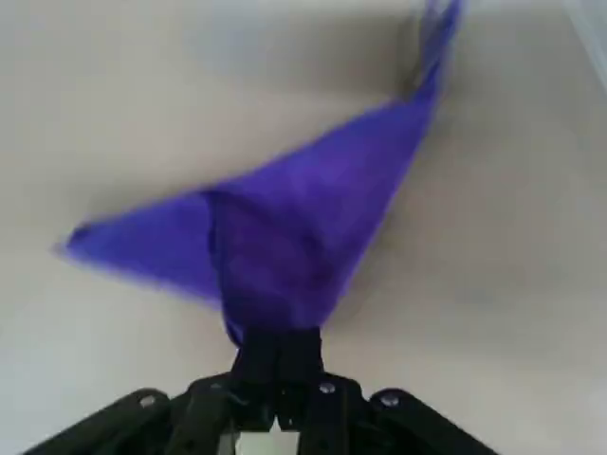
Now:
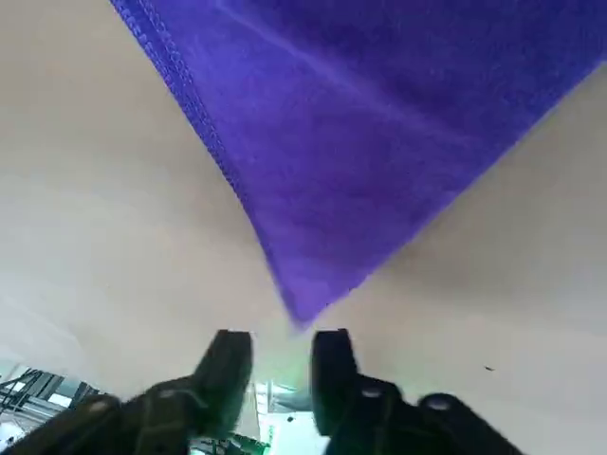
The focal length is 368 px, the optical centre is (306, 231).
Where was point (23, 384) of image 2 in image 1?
out of view
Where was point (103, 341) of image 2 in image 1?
out of view
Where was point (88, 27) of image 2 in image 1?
[77, 290]
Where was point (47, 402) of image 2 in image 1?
out of view
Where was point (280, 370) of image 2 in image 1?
out of view
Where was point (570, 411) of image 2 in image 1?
out of view
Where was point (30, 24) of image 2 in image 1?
[45, 288]
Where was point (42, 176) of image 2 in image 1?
[40, 358]
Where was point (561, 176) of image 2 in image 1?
[345, 353]
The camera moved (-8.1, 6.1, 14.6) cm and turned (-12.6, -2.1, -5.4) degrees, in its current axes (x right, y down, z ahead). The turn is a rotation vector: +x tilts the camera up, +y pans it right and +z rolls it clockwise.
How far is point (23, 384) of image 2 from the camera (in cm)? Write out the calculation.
Match in image 1: out of view, so can't triangulate
Depth by eye ~ 136.3 cm
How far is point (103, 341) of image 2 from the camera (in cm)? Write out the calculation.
Match in image 1: out of view, so can't triangulate
Depth by eye ~ 48.0 cm
